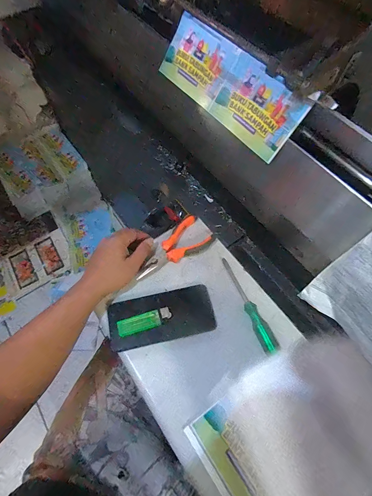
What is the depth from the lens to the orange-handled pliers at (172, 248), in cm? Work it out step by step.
Edge pixels: (135, 279), (212, 233)
True size parallel to the image plane ≈ 15.7 cm
Apparent size = sqrt((212 - 135)^2 + (279 - 233)^2) = 90 px
Focal length ≈ 270 px
Depth = focal length * true size / apparent size = 270 * 15.7 / 90 = 47.1 cm
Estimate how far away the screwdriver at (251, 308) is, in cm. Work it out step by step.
Edge pixels: (223, 258), (274, 352)
True size parallel to the image plane ≈ 16.8 cm
Apparent size = sqrt((274 - 223)^2 + (352 - 258)^2) = 107 px
Depth = focal length * true size / apparent size = 270 * 16.8 / 107 = 42.4 cm
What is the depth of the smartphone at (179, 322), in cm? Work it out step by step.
Edge pixels: (108, 329), (212, 305)
True size parallel to the image plane ≈ 16.7 cm
Apparent size = sqrt((212 - 108)^2 + (329 - 305)^2) = 107 px
Depth = focal length * true size / apparent size = 270 * 16.7 / 107 = 42.1 cm
